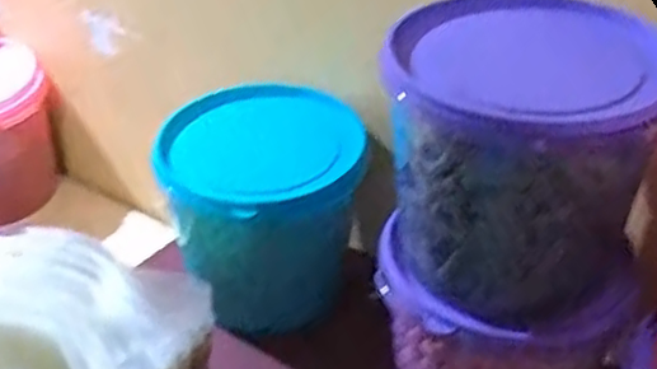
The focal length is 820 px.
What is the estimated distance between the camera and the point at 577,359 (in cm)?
64.4

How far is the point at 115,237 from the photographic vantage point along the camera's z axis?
111.4cm

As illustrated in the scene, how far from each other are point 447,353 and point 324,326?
0.300m

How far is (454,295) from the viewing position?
620mm

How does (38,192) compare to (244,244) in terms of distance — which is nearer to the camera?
(244,244)

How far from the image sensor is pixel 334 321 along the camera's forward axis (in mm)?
940

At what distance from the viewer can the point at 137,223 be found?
45.57 inches

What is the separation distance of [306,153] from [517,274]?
0.268m

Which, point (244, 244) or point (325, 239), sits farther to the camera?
point (325, 239)

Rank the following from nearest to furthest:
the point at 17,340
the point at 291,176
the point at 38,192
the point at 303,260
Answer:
1. the point at 17,340
2. the point at 291,176
3. the point at 303,260
4. the point at 38,192

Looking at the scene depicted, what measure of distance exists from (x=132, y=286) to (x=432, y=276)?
249 mm

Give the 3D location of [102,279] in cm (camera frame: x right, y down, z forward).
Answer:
(-19.4, 8.1, 69.9)

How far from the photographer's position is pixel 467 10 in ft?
2.125

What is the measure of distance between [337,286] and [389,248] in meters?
0.256

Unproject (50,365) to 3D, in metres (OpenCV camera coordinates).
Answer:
(-0.225, 0.146, 0.660)

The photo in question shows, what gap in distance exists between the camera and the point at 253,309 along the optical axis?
2.809 ft

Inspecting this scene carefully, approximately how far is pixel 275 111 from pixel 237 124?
41mm

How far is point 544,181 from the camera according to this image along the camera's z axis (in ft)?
1.773

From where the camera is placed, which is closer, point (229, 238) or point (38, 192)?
point (229, 238)

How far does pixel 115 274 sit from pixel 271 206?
14.8cm

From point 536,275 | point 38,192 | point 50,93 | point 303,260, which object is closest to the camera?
point 536,275

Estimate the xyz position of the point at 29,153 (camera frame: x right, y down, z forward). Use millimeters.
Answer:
(-428, -45, 1166)

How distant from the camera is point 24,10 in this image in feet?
3.916
